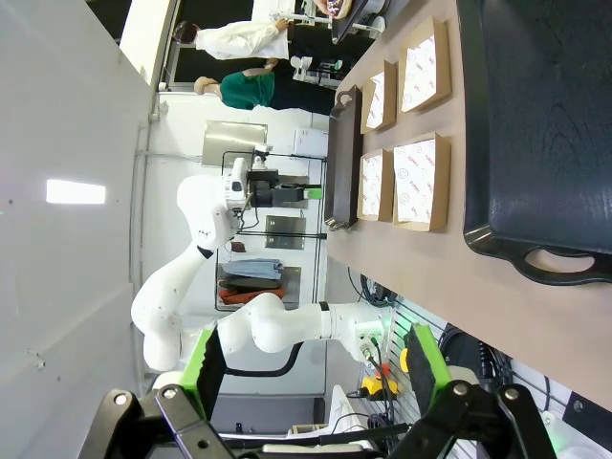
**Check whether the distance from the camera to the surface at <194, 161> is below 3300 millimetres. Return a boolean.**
false

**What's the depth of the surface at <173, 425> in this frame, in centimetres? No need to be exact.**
8 centimetres

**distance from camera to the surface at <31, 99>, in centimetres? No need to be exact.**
158 centimetres

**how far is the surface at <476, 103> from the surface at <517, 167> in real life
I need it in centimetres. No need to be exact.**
11 centimetres

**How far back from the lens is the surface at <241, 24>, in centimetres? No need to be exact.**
211 centimetres

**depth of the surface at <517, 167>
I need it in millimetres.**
321 millimetres

